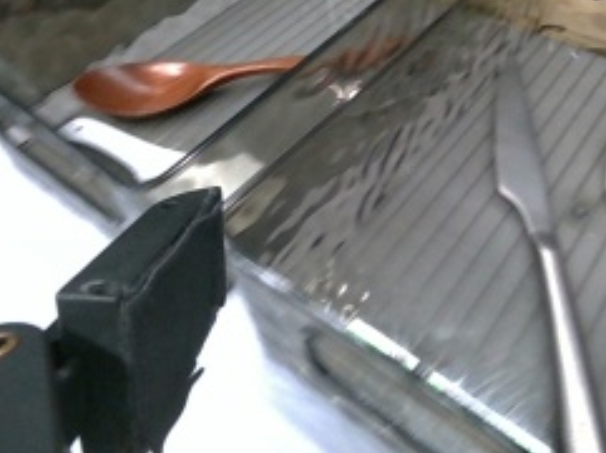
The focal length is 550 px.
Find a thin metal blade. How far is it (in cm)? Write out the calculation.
Location: (519, 159)
Endpoints: (495, 157), (537, 149)
Size in the image = √((537 - 495)² + (157 - 149)²) = 43 px
True size ≈ 2.1 cm
Depth = focal length · true size / size in the image = 550 · 2.1 / 43 = 26.9 cm
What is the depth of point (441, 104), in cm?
25.5
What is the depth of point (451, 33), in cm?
22.6
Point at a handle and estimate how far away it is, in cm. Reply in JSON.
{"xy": [582, 426], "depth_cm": 17.9}
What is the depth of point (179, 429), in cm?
18.8
